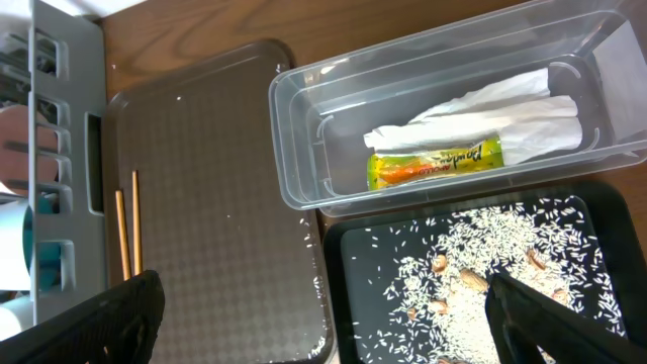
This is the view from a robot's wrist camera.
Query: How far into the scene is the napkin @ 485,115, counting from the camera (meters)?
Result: 0.330
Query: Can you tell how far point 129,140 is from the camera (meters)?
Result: 0.477
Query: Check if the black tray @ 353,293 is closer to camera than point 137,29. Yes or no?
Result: yes
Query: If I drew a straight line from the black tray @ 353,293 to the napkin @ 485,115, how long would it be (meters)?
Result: 0.234
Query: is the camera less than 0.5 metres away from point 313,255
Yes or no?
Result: yes
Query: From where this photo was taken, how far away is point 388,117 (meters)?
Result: 0.380
